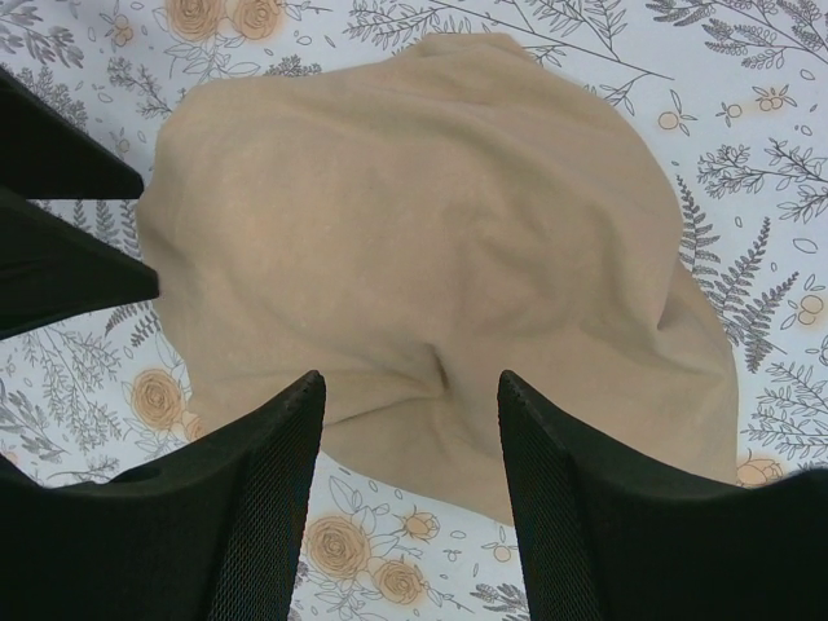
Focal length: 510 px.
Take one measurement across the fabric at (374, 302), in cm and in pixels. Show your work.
True span ≈ 24.6 cm
Endpoints: (173, 345), (679, 238)
Span in the image = √((679 - 173)² + (345 - 238)²) = 517 px
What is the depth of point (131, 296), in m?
0.20
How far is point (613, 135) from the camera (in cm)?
21.9
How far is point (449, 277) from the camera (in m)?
0.22
